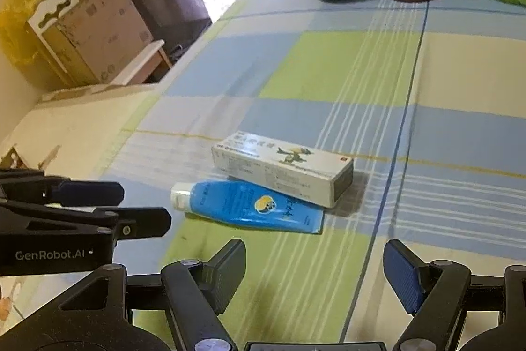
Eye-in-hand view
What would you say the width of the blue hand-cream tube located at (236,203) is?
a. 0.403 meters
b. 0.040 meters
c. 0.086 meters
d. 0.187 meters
b
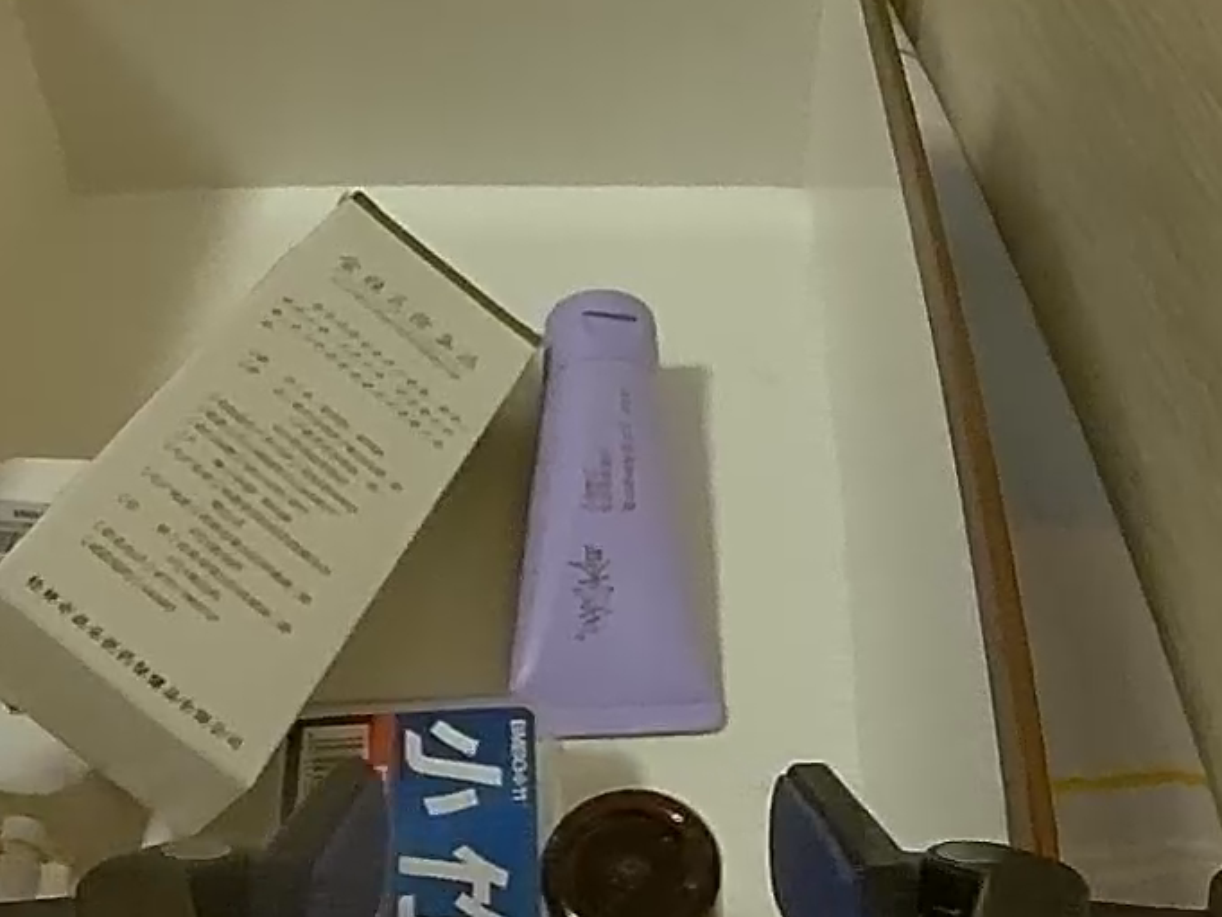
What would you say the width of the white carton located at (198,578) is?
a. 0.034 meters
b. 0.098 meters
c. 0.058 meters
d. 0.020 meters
c
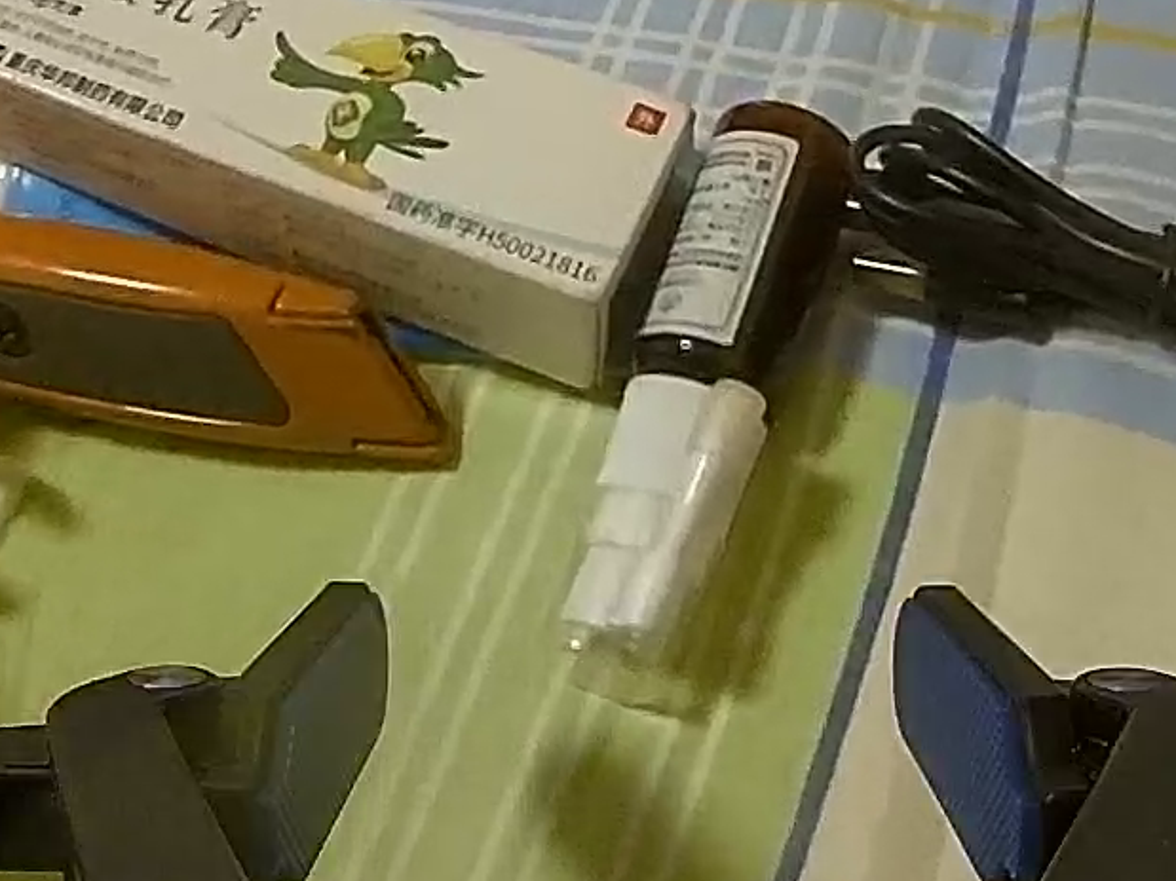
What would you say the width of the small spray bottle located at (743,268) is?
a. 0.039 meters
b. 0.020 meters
b
